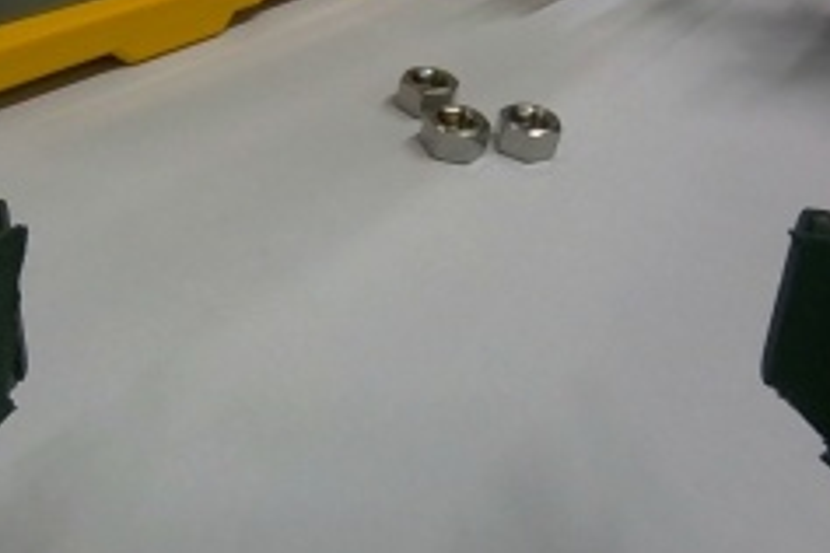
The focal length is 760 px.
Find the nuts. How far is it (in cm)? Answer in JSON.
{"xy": [474, 117], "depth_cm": 26.8}
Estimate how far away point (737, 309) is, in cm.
21.5
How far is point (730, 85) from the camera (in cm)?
33.6
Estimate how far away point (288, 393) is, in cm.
17.6
